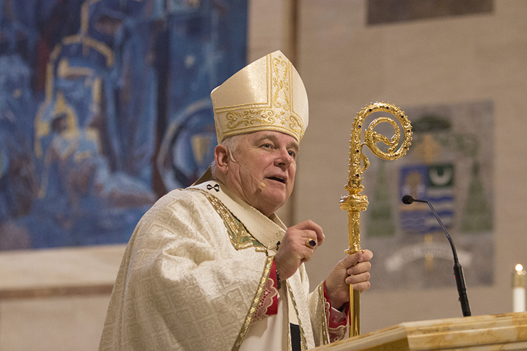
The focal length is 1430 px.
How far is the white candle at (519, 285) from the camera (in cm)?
787.9
